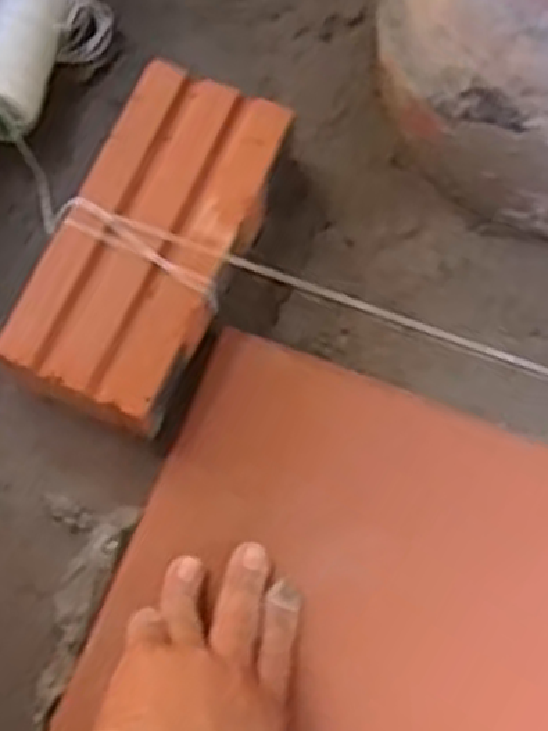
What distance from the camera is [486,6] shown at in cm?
51.7

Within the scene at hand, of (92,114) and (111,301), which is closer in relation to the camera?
(111,301)

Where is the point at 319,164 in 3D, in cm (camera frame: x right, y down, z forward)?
(2.8, -12.3, 67.8)

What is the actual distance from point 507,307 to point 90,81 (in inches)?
11.69

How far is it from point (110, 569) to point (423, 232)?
27.6cm

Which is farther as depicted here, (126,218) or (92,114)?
(92,114)

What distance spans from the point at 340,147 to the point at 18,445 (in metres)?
0.27

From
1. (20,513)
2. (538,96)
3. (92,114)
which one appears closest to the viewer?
(538,96)

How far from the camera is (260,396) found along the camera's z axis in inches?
24.21

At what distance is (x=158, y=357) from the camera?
58.7 cm

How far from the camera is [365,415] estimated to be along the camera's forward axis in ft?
2.04

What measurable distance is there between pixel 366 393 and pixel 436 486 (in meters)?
0.07

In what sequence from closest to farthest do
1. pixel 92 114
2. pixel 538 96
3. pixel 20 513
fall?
pixel 538 96 < pixel 20 513 < pixel 92 114

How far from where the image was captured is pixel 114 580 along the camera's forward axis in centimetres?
58.2

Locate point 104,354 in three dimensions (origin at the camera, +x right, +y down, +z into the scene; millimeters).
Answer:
(-92, -6, 586)

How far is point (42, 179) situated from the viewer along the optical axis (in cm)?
66.7

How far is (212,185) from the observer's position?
61.9cm

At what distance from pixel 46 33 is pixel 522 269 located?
320 mm

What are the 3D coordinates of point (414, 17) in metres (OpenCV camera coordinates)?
(0.073, -0.181, 0.581)

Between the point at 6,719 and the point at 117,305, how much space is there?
0.23 meters

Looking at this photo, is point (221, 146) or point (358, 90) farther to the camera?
point (358, 90)

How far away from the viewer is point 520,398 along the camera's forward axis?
638 mm

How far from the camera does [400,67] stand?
63.3cm
